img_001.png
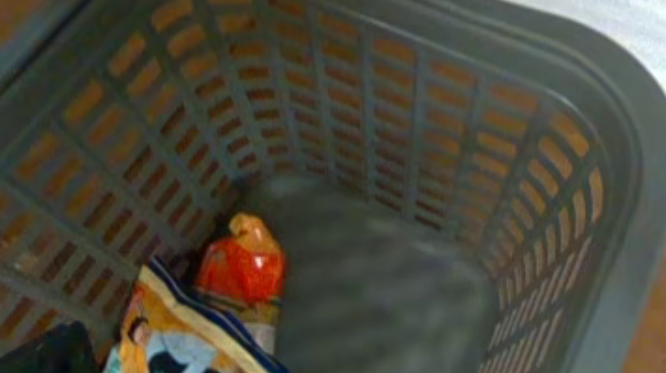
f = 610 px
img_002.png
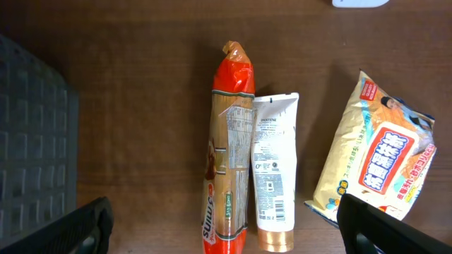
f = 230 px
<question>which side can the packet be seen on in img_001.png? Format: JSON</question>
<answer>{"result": "left"}</answer>
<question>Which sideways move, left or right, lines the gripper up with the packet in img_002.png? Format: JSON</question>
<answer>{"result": "right"}</answer>
